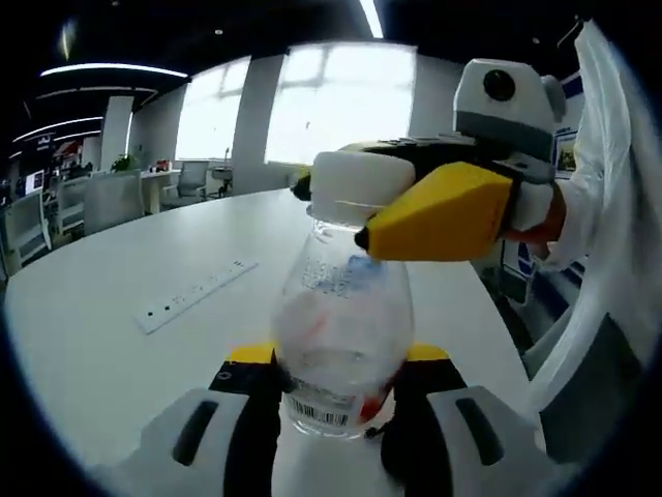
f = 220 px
[INFO] the power strip located at column 197, row 294 z-depth (feet): 1.0
[INFO] point column 288, row 158 z distance from camera (feet): 8.4
[INFO] true distance the power strip located at column 197, row 294 to point column 303, row 371 (feet): 1.1
